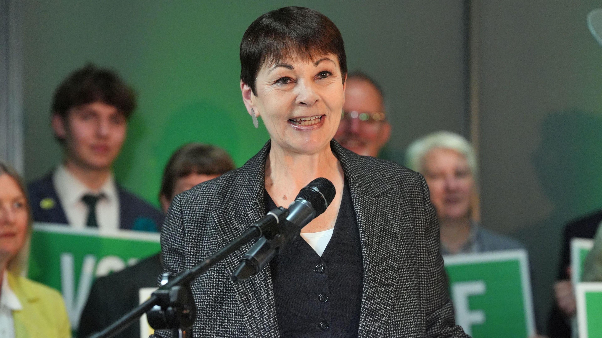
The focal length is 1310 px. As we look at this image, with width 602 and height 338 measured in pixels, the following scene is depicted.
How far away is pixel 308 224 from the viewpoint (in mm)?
3711

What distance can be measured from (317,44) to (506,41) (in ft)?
19.7

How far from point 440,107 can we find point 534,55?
82 centimetres

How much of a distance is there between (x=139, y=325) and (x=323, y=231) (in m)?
2.53

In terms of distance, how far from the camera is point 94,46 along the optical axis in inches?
309

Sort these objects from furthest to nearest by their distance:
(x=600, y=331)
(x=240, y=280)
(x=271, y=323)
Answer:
(x=600, y=331)
(x=271, y=323)
(x=240, y=280)

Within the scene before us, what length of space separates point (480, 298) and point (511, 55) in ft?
6.47

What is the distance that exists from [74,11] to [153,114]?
0.80 meters

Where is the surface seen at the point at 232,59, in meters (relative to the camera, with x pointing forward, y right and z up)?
(8.12, -0.43, 0.68)

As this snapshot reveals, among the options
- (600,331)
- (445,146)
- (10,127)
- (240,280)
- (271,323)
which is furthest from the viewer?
(445,146)

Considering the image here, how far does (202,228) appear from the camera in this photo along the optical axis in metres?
3.66

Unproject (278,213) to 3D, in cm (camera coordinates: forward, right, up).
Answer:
(272, -5, -9)

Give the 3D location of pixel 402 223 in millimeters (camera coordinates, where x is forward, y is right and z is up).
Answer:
(3639, 284, -152)

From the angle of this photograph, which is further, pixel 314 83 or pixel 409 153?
pixel 409 153

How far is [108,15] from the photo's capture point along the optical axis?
7937 mm

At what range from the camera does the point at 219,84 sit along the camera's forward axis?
8.20 meters

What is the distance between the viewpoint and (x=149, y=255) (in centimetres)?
767

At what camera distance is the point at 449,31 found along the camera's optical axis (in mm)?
9531

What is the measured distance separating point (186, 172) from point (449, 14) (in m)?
3.35

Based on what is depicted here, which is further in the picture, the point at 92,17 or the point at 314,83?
the point at 92,17

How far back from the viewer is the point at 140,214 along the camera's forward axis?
8.00 metres

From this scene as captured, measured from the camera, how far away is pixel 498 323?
828 centimetres

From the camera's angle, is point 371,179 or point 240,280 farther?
point 371,179
